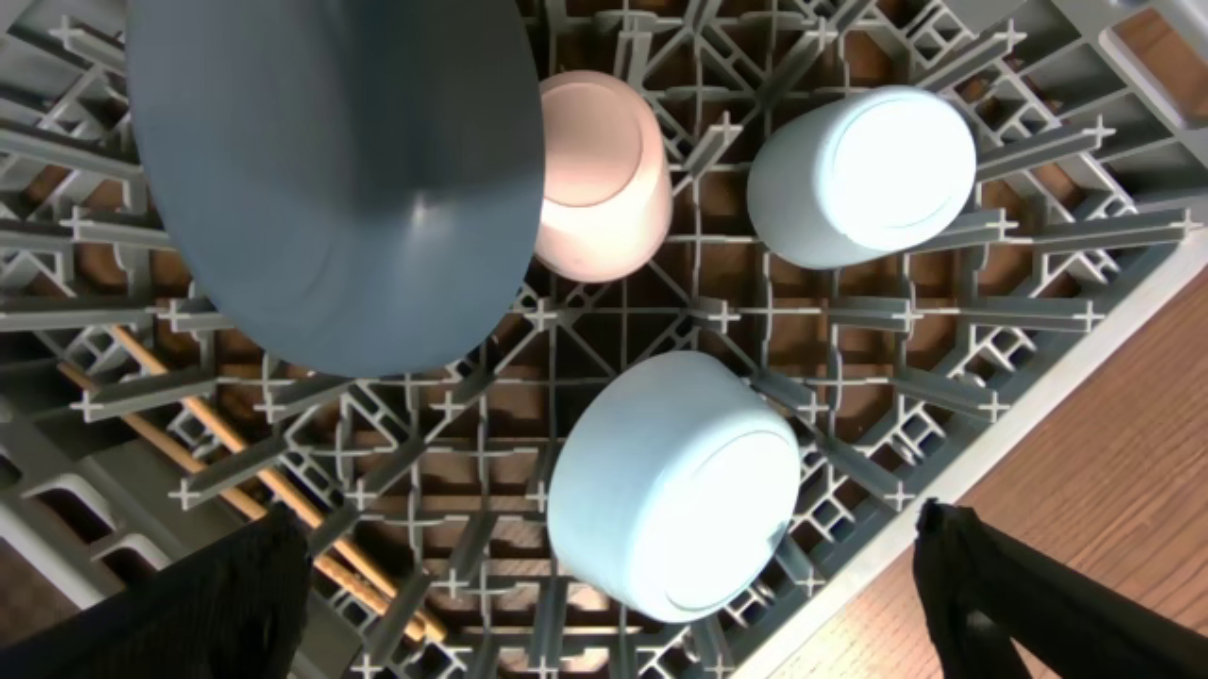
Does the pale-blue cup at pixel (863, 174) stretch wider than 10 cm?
No.
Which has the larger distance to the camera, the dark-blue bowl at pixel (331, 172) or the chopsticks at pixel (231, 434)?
The chopsticks.
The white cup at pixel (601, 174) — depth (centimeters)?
Roughly 21.4 cm.
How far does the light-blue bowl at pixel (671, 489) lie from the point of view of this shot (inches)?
Roughly 8.9 in.
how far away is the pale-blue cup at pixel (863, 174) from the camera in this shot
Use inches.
Roughly 8.5 in.
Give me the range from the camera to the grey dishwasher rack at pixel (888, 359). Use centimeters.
Roughly 34.3 cm.
